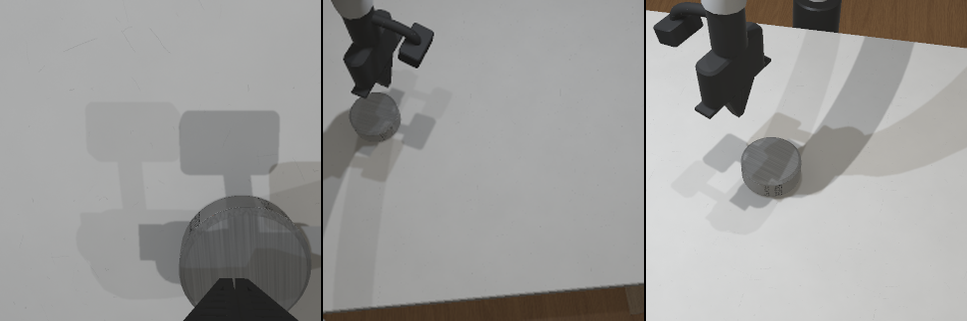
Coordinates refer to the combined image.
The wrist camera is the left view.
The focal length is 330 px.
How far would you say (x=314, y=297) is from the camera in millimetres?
232

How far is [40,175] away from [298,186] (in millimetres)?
178

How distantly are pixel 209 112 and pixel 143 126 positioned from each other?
44 millimetres

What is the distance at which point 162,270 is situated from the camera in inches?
9.51

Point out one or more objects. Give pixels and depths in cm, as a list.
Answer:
- can [245,250]: 19.6 cm

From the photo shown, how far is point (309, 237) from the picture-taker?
0.738 feet

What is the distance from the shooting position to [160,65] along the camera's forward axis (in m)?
0.219

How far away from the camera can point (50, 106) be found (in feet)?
0.758

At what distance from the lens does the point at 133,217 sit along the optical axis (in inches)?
9.34

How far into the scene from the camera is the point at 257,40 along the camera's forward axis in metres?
0.210

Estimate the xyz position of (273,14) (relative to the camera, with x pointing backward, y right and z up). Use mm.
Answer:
(-206, 69, 87)

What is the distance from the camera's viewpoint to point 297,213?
22.3cm

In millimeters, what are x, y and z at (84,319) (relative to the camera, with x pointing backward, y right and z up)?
(-255, -59, -124)
